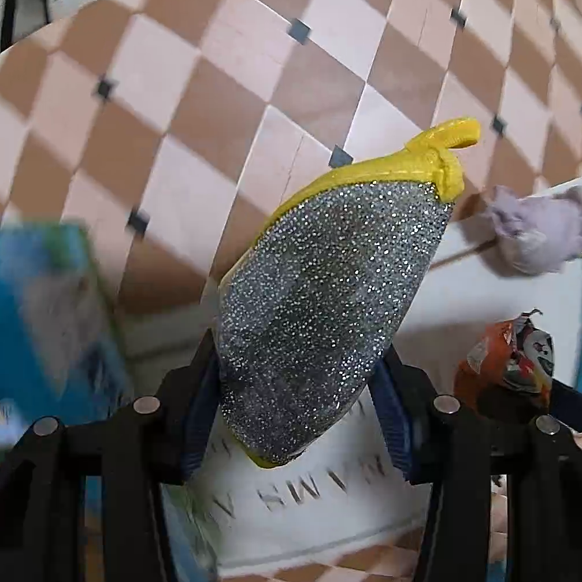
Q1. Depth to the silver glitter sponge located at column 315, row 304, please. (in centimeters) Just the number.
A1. 9.2

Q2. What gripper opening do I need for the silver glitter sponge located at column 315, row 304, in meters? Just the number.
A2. 0.048

